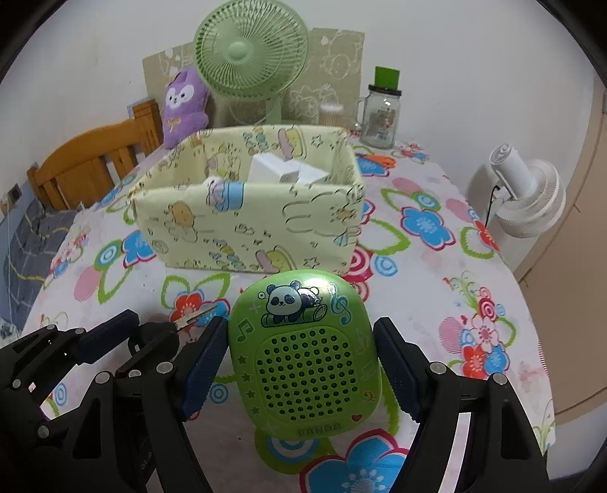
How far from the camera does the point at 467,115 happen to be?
0.46 metres

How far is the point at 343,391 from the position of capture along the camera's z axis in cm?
10.0

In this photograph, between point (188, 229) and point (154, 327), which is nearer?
point (154, 327)

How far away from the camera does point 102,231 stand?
274 millimetres

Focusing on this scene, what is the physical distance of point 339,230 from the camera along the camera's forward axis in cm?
17.0

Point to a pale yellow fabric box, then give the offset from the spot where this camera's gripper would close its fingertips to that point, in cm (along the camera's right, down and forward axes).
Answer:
(246,223), offset (-4.2, -6.3, 3.8)

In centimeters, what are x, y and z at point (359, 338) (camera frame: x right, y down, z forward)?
(2.8, 3.8, 10.6)

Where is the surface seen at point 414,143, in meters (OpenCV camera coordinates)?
(0.291, -0.300, 0.497)

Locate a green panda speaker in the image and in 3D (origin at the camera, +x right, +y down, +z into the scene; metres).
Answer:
(305, 350), at (0.002, 0.043, 0.105)

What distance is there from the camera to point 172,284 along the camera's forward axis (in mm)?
211

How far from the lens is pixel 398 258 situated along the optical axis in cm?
23.5

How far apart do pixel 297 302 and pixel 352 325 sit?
0.03 metres

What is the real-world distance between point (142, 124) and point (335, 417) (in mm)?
758

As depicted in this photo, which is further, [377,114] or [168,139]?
[168,139]

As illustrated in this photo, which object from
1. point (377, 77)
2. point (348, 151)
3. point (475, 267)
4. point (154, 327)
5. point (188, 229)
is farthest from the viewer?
point (377, 77)

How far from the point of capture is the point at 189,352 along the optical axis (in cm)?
8.1

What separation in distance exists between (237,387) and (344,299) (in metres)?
0.11

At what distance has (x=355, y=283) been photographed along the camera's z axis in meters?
0.21

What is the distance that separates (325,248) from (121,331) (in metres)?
0.16
